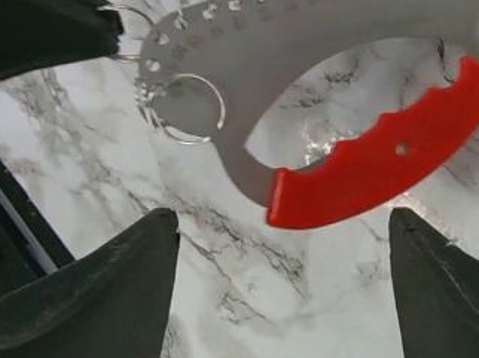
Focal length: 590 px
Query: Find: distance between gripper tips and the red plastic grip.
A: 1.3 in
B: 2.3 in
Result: B
